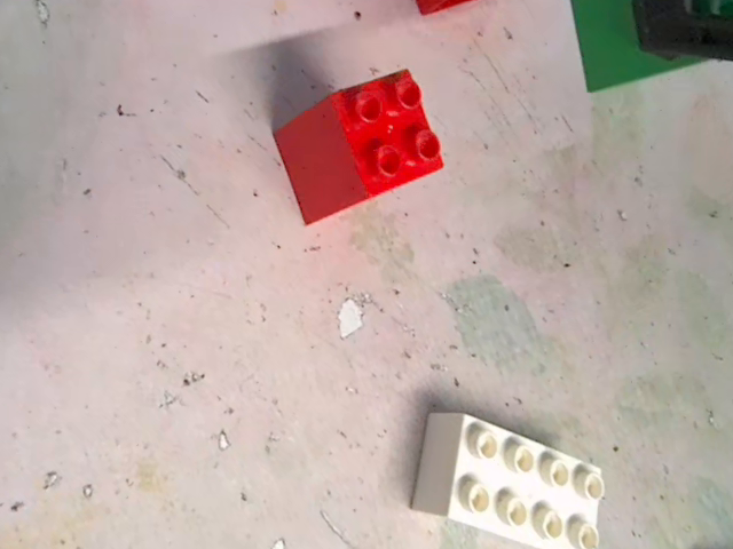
Query: If I'm looking through this camera, how far away is the green brick at (x=611, y=32)?
Options: 158 mm | 233 mm
Result: 233 mm
Query: Range to the loose red square brick at (x=365, y=142)?
Options: 230 mm | 110 mm | 159 mm
Result: 230 mm
Query: Estimate the camera's range to point (x=103, y=157).
Options: 450 mm | 912 mm | 223 mm | 1846 mm
Result: 223 mm
